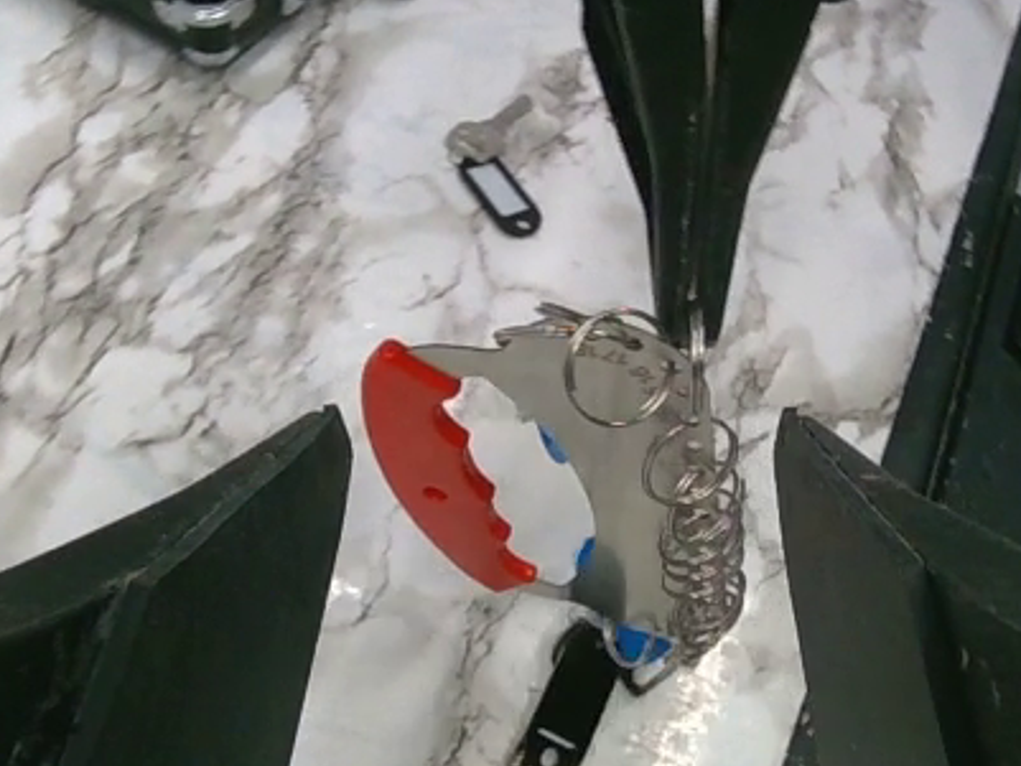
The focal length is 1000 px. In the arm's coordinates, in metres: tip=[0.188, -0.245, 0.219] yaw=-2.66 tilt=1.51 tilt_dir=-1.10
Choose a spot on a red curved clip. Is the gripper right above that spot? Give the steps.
Red curved clip: pixel (418, 444)
Spot straight below the gripper: (436, 757)
Offset right in the image ~ -0.019 m
Offset up in the image ~ 0.045 m
Image right, in the arm's axes = (cos(yaw), sin(yaw)) = (cos(-2.66), sin(-2.66)) = (-0.886, -0.463)
Image up, in the arm's axes = (-sin(yaw), cos(yaw)) = (0.463, -0.886)
Move = offset right * image right + offset up * image up = -0.019 * (-0.886, -0.463) + 0.045 * (0.463, -0.886) = (0.038, -0.031) m
New position = tip + move = (0.188, -0.245) + (0.038, -0.031) = (0.226, -0.276) m
Distance to move = sqrt(0.038**2 + (-0.031)**2) = 0.049 m
Lined up (within 0.02 m)? 0.049 >= 0.02, so no
